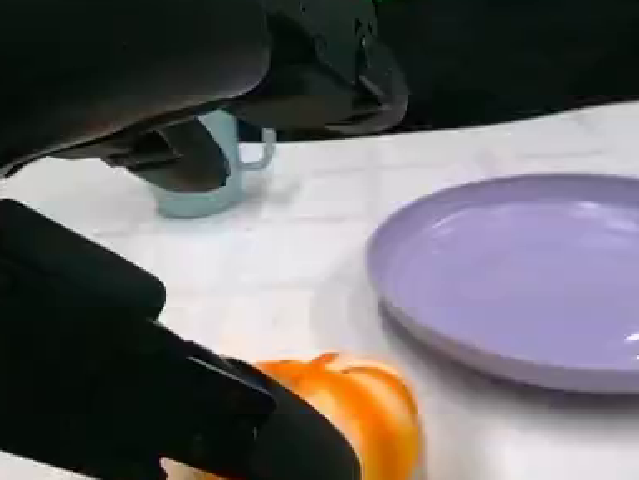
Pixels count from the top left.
**So is pixel (638, 354) further from the camera than 6.1 in, would you say?**
yes

**depth of pixel (599, 166)**
19.1 in

**How far off is pixel (43, 472) from whoever took this picture?**
10.2 in

**How far away does pixel (590, 105) sit from the point where this was shot?**
33.4 in

